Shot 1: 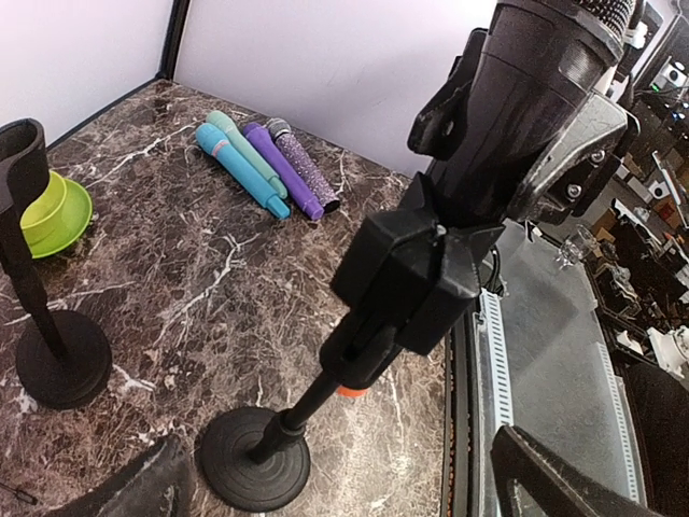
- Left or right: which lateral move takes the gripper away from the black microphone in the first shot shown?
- left
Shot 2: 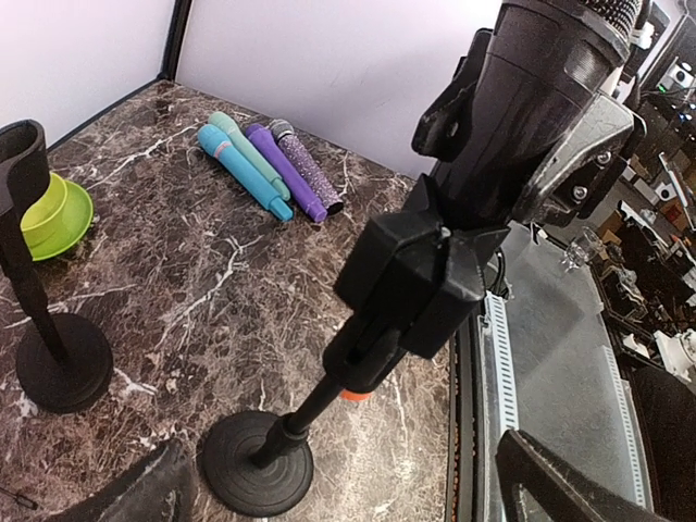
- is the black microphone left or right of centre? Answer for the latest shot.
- right
